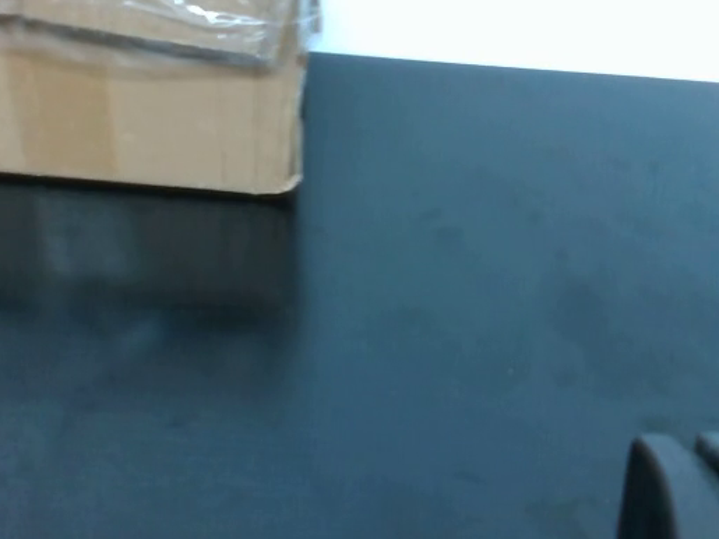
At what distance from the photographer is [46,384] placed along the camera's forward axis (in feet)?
1.247

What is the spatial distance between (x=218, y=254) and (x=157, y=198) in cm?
6.0

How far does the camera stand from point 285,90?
17.86 inches

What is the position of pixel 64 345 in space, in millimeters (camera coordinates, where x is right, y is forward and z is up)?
(-139, 399, -36)

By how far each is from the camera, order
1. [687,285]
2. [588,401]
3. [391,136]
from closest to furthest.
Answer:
[588,401] < [687,285] < [391,136]

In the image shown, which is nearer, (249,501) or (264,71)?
(249,501)

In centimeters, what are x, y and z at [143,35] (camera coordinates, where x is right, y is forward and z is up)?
(-10.7, 42.0, 11.6)

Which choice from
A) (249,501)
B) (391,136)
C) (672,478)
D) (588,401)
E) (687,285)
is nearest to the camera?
(672,478)

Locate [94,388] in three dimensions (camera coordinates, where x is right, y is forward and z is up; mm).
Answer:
(-120, 382, -54)

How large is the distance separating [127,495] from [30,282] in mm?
138

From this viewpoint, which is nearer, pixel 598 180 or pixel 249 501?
pixel 249 501

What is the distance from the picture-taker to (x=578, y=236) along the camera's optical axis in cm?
51.5

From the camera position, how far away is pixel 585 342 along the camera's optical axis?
44.5 centimetres

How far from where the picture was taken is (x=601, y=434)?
1.311ft

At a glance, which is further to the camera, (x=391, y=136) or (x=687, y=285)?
(x=391, y=136)

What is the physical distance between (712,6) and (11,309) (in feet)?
1.833

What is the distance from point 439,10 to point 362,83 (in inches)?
3.63

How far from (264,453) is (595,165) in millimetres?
328

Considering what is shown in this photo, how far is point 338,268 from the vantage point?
0.465 metres

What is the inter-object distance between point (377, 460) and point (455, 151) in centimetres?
26.2

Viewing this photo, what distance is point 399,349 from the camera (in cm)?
42.5

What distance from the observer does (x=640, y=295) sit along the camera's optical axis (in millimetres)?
480

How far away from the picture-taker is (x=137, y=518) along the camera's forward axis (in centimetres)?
33.6
